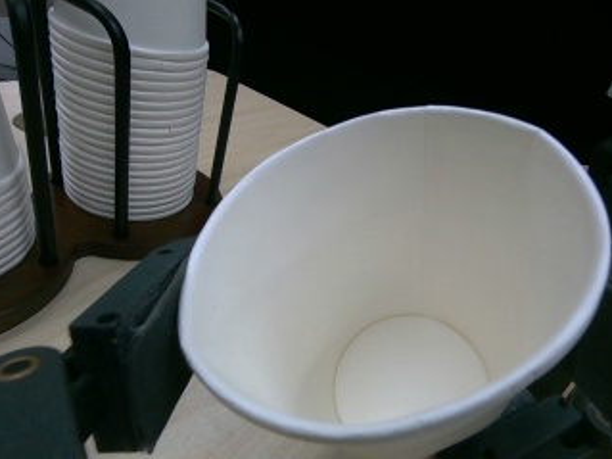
Report the depth value at the spot at (279, 250). Give it in cm. A rough figure will do. Digits only. 10
Report the depth value at the cup at (394, 287). Give it in cm. A rough figure will do. Digits only. 12
Report the depth value at the spot at (188, 396). Give it in cm. A rough figure will do. Digits only. 18
Report the depth value at the spot at (259, 154). Give it in cm. A rough figure will do. Digits only. 38
